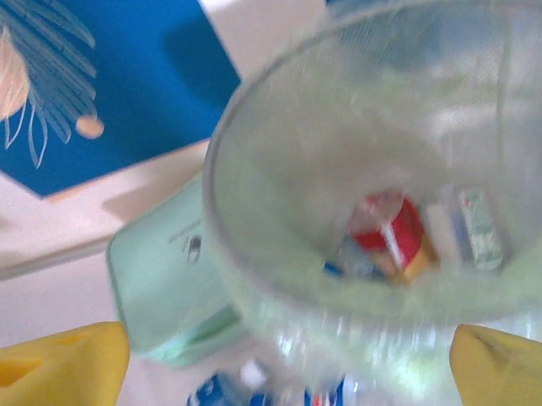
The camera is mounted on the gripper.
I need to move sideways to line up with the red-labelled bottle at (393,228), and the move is 9.5 centimeters right.
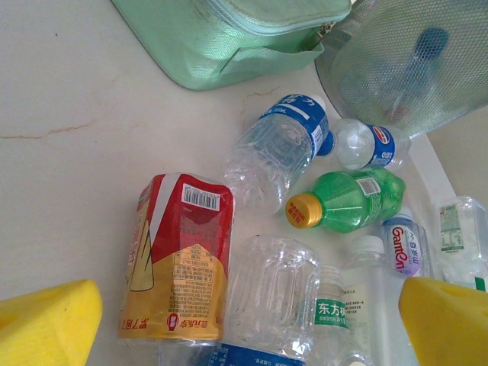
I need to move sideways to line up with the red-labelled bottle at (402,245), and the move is 16.3 centimeters right.
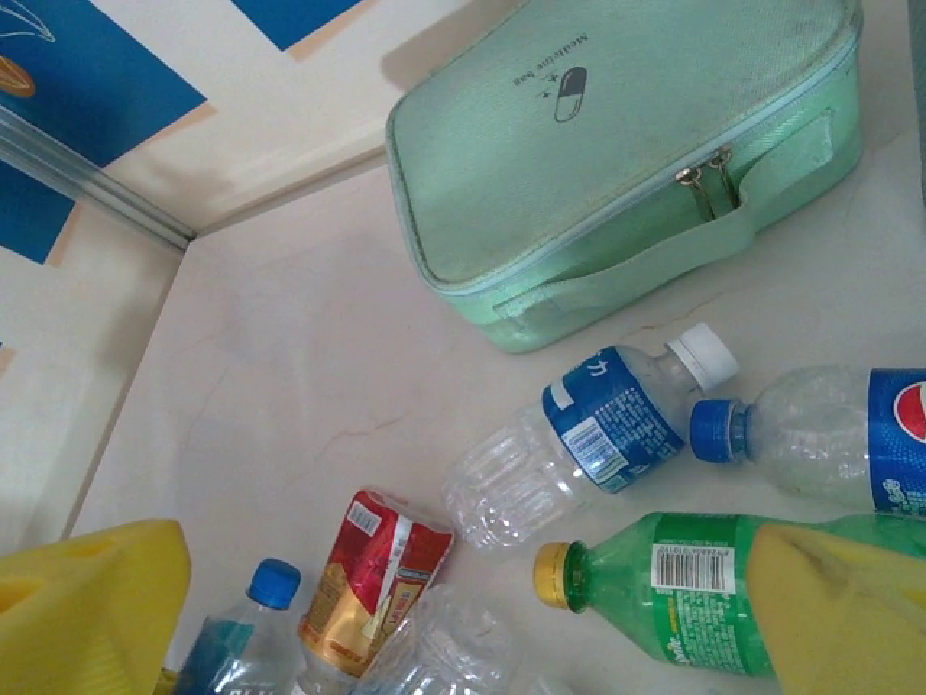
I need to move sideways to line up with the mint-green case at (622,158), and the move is 7.9 centimeters right.
